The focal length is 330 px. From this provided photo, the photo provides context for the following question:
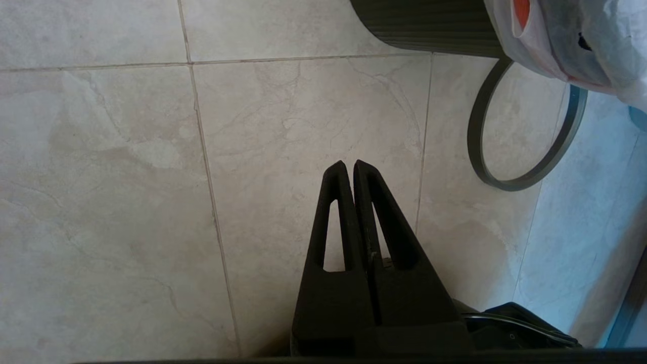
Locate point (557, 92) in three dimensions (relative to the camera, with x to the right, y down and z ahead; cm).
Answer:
(40.5, -15.9, 56.0)

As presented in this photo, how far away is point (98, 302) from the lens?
0.383m

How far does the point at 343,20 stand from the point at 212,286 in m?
0.367

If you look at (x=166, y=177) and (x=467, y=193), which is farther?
(x=467, y=193)

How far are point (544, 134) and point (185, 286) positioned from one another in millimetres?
627

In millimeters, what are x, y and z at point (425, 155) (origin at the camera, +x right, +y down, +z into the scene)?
(156, -44, 491)

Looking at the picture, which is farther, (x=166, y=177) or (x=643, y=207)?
(x=643, y=207)

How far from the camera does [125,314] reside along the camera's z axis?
401 mm

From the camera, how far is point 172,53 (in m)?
0.326

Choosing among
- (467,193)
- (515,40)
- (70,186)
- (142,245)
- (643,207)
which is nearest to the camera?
(515,40)

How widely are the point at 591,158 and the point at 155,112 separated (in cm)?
78.2

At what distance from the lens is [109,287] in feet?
1.253

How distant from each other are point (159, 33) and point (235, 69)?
7.7 centimetres

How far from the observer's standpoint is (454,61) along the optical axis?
453 millimetres

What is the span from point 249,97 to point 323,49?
10.2cm

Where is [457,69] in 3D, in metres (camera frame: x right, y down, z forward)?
(0.191, -0.162, 0.460)

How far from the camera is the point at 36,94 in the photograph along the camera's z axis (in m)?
0.297

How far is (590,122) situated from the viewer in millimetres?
621

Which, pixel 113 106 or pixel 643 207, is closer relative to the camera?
pixel 113 106

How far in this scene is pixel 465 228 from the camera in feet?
1.910

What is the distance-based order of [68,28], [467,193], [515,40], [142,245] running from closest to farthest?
[515,40] < [68,28] < [142,245] < [467,193]

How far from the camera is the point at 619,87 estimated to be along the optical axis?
0.583 feet

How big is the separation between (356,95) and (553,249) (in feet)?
2.019
